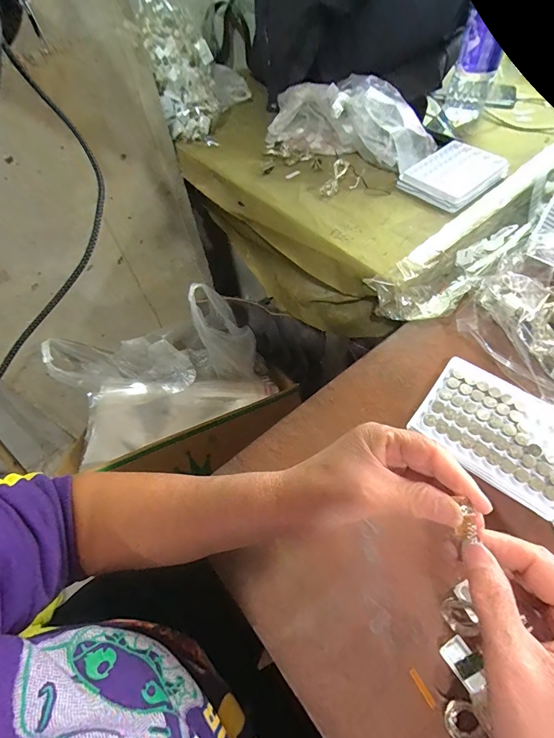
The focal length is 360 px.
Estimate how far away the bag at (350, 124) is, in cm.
55.0
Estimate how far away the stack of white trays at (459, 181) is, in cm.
51.2
